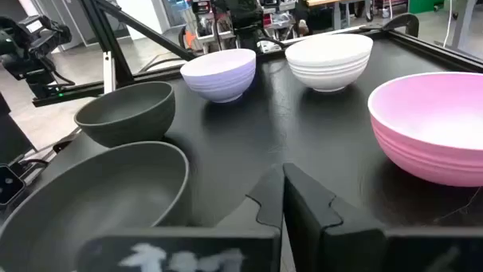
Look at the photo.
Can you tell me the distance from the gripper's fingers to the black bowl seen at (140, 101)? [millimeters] around 424 millimeters
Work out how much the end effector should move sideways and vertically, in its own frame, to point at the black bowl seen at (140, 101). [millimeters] 222 millimeters to the left and 61 millimeters down
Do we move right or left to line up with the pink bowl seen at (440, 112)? right
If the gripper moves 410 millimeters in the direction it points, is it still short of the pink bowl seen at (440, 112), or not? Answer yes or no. no
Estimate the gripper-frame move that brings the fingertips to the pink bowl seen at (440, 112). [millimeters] 204 millimeters to the right, 31 millimeters down and 191 millimeters forward
